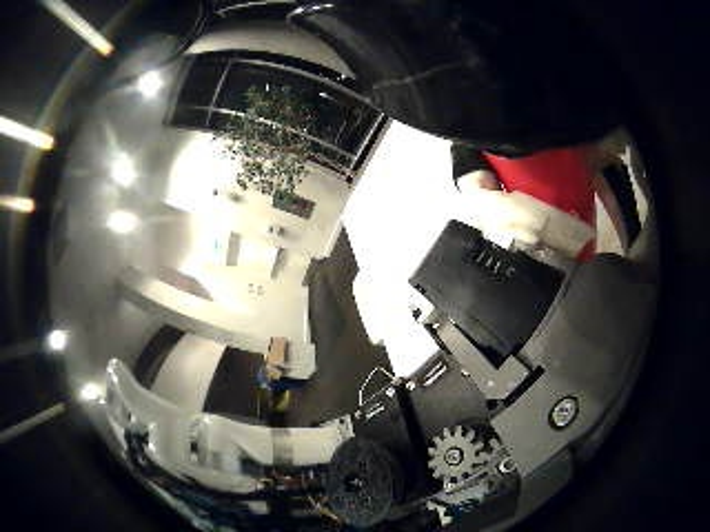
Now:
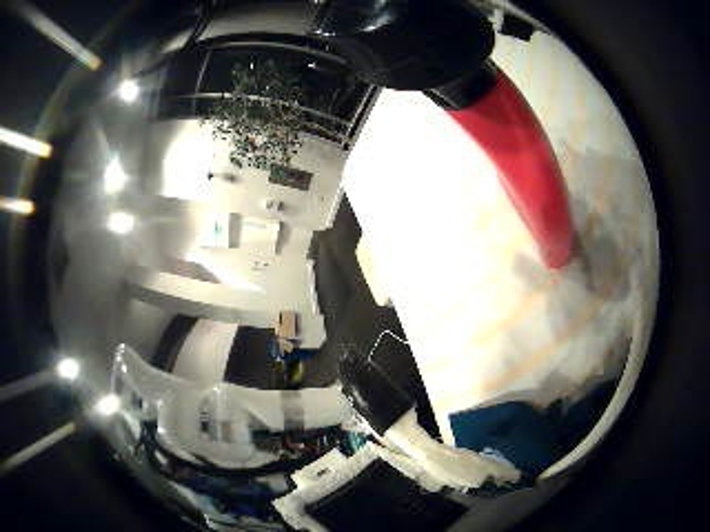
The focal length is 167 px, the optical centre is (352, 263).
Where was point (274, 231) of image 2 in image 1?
[272, 255]
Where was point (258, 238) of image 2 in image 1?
[256, 259]
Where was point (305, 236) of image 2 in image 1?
[302, 263]
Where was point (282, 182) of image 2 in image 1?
[285, 209]
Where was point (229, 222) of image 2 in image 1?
[229, 241]
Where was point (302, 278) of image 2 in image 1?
[296, 305]
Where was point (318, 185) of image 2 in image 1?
[319, 215]
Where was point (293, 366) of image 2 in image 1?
[279, 395]
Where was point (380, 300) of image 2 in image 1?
[373, 337]
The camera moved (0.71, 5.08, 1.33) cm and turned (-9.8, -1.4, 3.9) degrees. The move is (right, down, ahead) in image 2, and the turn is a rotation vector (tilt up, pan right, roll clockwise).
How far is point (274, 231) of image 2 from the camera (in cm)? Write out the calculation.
Same point in image 1: (272, 255)
Lens distortion: small
Without the rotation = (272, 255) rotated by (9.8, 1.4, -3.9) degrees = (274, 232)
Parallax in y = 232 − 231 = 1 px, too small to triangulate
Depth by eye ≈ 336.5 cm
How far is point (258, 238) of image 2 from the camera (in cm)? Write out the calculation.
Same point in image 1: (256, 259)
Lens distortion: too large to triangulate
Depth by eye ≈ 334.1 cm
